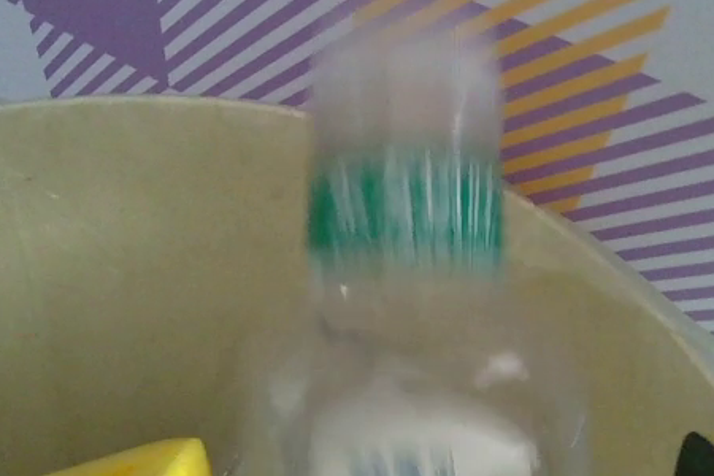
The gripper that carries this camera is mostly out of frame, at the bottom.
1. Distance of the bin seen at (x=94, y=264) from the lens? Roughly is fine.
The depth is 0.20 m.
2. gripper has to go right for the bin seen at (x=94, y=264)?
No
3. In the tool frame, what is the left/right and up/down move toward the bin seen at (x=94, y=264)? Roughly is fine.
It's 0.11 m left and 0.03 m down.
